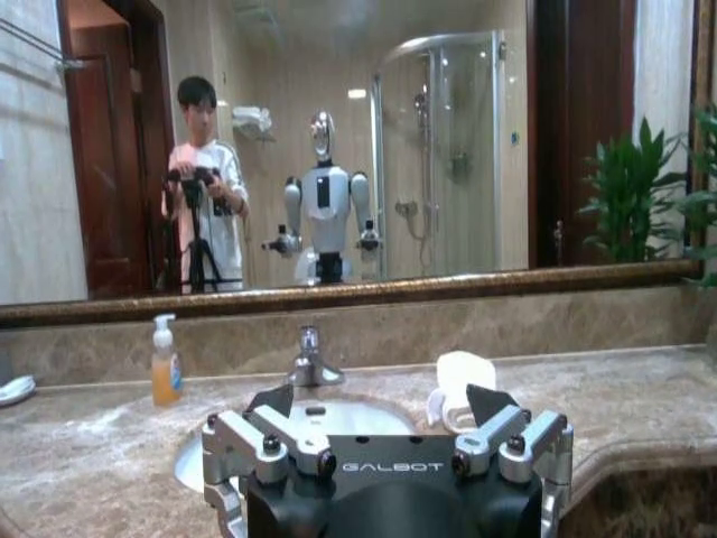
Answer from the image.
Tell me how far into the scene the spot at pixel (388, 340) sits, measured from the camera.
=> 0.974 meters
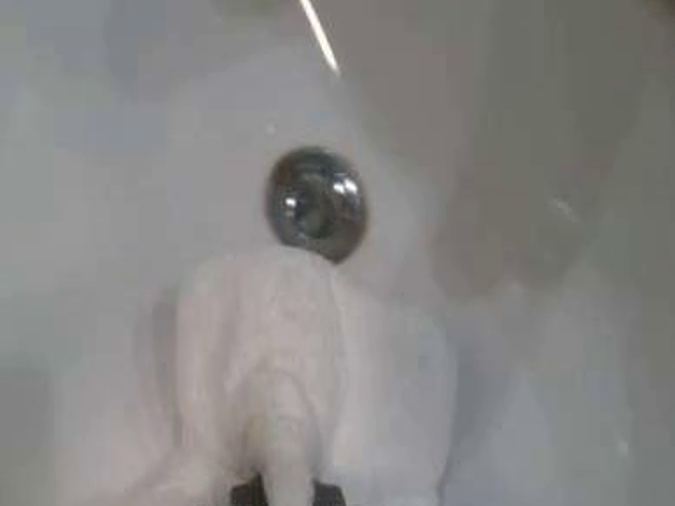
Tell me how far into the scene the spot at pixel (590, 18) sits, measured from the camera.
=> 0.290 meters
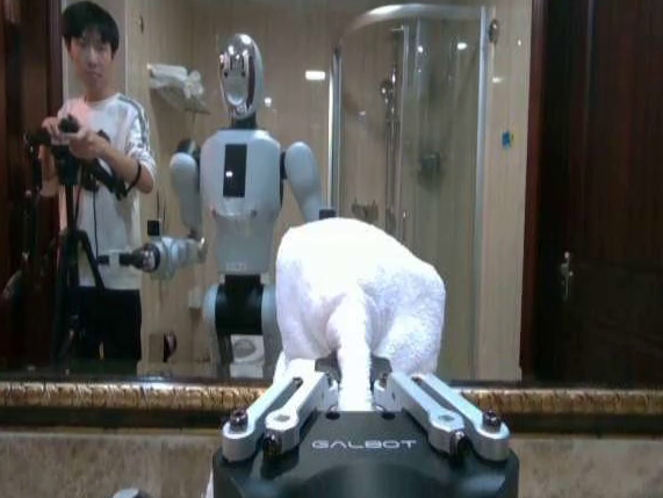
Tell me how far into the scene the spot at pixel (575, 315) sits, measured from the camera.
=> 1.487 meters
